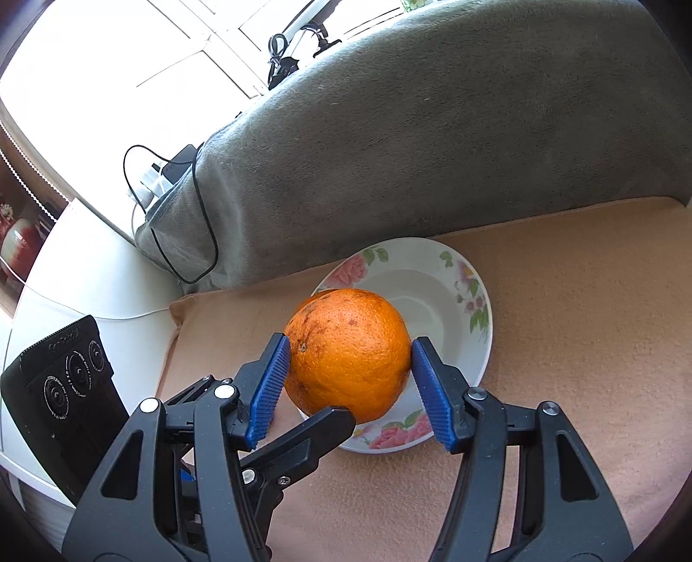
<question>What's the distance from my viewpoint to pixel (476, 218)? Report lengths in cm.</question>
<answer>20.3</answer>
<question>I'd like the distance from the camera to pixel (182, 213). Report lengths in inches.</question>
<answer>10.6</answer>
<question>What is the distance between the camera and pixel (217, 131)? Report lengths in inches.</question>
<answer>8.0</answer>
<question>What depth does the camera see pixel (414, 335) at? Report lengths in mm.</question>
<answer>204</answer>
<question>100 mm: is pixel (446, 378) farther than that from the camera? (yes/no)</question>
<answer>No</answer>
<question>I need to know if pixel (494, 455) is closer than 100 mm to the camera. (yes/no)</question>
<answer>Yes</answer>
